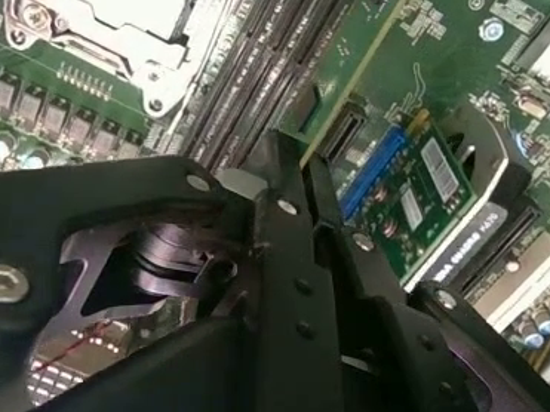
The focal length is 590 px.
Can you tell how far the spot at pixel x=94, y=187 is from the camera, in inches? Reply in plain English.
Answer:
Relative to the camera, the spot at pixel x=94, y=187 sits at a depth of 3.8 in.
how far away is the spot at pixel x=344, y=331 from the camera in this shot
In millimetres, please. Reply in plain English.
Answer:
The distance between the lens and the spot at pixel x=344, y=331 is 109 mm.
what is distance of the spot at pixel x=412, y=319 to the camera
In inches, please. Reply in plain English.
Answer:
From the lens, the spot at pixel x=412, y=319 is about 4.0 in away.
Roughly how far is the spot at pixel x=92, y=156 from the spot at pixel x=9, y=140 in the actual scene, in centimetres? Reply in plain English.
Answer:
The real-world distance between the spot at pixel x=92, y=156 and the spot at pixel x=9, y=140 is approximately 3.3 cm.
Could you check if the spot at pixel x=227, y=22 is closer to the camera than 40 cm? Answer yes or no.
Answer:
yes
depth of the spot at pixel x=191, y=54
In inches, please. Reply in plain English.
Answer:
The camera is separated from the spot at pixel x=191, y=54 by 8.3 in.
